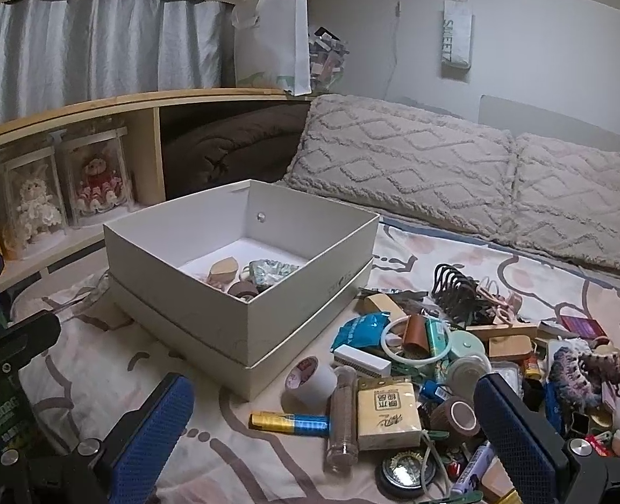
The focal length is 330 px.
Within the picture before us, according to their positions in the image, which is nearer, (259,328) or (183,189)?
(259,328)

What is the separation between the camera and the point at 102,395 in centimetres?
27.7

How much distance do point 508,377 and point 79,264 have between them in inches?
28.96

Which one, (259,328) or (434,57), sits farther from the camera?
(434,57)

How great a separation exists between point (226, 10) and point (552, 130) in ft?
4.435

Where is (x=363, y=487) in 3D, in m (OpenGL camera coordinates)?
(0.041, -0.190, -0.217)

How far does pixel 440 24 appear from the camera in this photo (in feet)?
3.562

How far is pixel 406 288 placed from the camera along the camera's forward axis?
51.7cm

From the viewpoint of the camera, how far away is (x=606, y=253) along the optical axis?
1.993ft

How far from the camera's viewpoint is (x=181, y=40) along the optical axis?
3.002 ft

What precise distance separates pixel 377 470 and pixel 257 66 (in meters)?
1.148

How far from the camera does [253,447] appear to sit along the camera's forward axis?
0.800 feet

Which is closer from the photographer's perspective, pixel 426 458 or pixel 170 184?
pixel 426 458

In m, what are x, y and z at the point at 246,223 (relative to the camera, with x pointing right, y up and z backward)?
(-0.124, 0.056, -0.634)

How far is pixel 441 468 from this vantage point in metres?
0.215

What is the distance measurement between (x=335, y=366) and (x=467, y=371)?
14.6 centimetres

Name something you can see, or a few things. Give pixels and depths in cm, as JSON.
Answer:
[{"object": "yellow-blue lighter", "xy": [290, 421], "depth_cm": 27.3}, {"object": "yellow tissue pack", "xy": [384, 412], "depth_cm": 25.3}, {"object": "white open box", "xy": [290, 309], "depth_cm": 32.0}]

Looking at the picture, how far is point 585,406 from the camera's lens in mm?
228
